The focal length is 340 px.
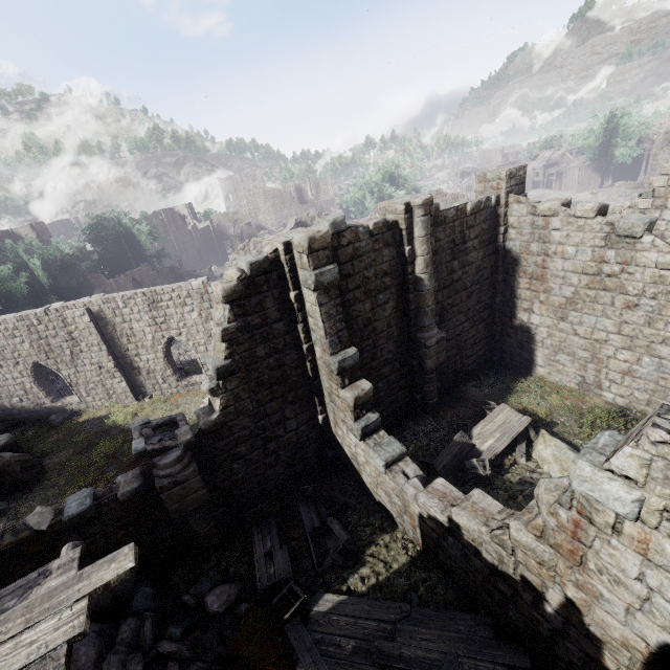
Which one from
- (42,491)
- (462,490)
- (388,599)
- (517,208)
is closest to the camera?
(388,599)

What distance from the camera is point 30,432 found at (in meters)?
19.9

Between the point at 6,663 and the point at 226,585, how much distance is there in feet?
22.6

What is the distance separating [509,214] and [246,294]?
35.1ft

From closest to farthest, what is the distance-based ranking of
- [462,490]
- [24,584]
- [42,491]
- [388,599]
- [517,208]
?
1. [24,584]
2. [388,599]
3. [462,490]
4. [517,208]
5. [42,491]

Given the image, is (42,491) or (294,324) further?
(42,491)

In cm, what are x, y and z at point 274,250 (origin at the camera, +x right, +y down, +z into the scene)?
(-161, -226, 898)

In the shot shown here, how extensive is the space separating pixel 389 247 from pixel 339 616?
10.0 meters

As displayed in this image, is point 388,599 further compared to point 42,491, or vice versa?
point 42,491

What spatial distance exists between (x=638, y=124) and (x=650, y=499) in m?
81.6

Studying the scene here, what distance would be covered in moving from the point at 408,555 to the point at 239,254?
924 inches

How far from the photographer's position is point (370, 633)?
725 cm

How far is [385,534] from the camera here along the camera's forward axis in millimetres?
9477

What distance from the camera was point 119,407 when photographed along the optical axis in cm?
2016

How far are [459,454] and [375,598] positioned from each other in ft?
16.7

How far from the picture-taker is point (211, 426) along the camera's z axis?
9.34m

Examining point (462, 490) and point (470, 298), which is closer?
point (462, 490)

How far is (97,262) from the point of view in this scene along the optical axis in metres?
39.1

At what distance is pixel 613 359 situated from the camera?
38.6ft

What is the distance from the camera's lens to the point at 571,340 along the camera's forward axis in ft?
42.0

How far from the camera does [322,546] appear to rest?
31.2 feet

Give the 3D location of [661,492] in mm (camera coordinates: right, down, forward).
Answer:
(3283, 1586, 3373)

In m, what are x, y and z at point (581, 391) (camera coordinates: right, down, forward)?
(9.71, 2.21, 13.20)
